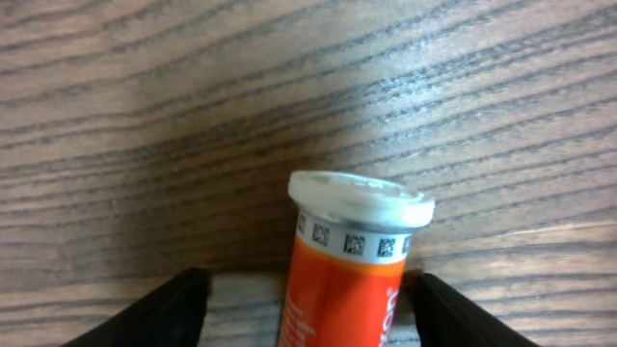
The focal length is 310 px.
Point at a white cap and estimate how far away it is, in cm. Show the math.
Pixel: (357, 198)
Edge pixels: (289, 185), (431, 212)
Size in pixels = √((431 - 289)² + (212 - 185)²) = 145 px
True size ≈ 3.2 cm
Distance = focal length · true size / size in pixels = 310 · 3.2 / 145 = 6.8 cm
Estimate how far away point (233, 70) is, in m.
0.091
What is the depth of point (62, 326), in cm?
10.4
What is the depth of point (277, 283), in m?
0.099
